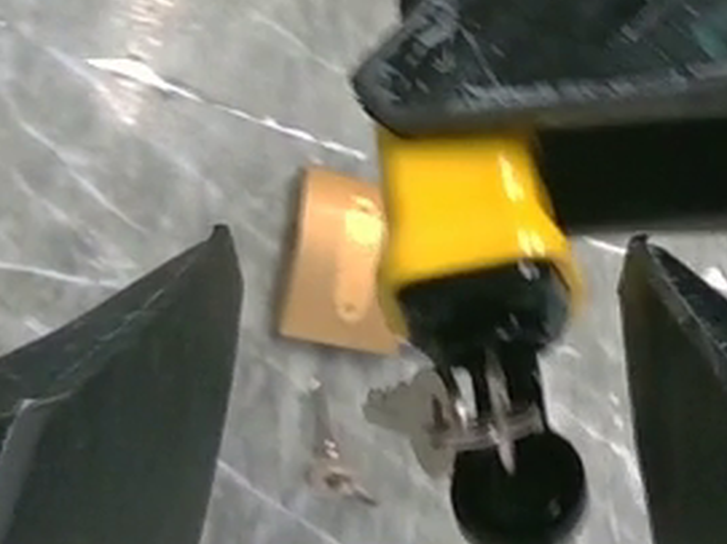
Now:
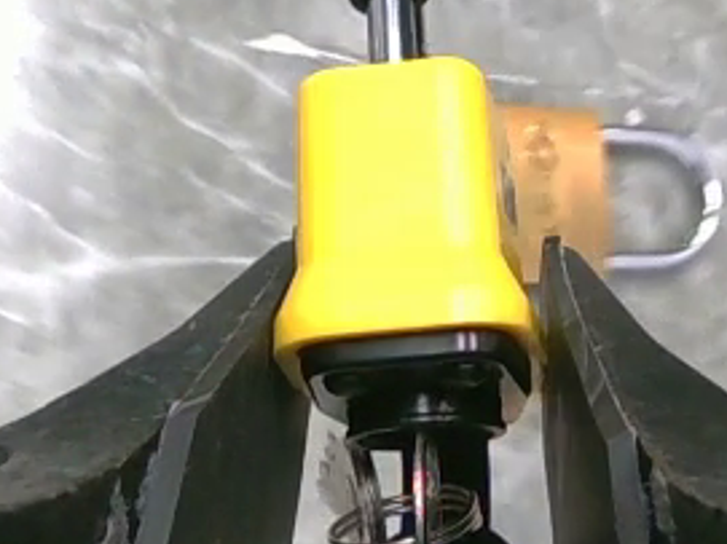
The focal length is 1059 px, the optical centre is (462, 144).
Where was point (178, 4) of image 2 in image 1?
[41, 8]
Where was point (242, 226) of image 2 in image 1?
[62, 240]
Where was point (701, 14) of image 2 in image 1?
hidden
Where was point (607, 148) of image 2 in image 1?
hidden
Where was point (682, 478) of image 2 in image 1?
on the gripper
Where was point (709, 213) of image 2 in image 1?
hidden
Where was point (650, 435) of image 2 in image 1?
on the gripper
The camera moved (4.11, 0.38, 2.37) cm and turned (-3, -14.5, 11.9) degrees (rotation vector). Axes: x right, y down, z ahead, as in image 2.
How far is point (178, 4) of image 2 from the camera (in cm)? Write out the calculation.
Match in image 1: (41, 8)
Lens distortion: small
With the camera's turn undone = (41, 8) rotated by (3, 14.5, -11.9) degrees = (302, 20)
Shift in x = 302 - 178 = 124 px
Pixels from centre = 302 - 462 = -160 px
Depth = (focal length × move right - pixels from centre × move ahead) / shift = (1059 × 4.11 - (-160) × 2.37) / 124 = (4352.49 - (-379.2)) / 124 = 4731.69 / 124 = 38.2 cm
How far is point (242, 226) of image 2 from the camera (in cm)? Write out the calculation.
Match in image 1: (62, 240)
Lens distortion: small
With the camera's turn undone = (62, 240) rotated by (3, 14.5, -11.9) degrees = (367, 229)
Shift in x = 367 - 242 = 125 px
Pixels from centre = 367 - 462 = -95 px
Depth = (focal length × move right - pixels from centre × move ahead) / shift = (1059 × 4.11 - (-95) × 2.37) / 125 = (4352.49 - (-225.15)) / 125 = 4577.64 / 125 = 36.6 cm
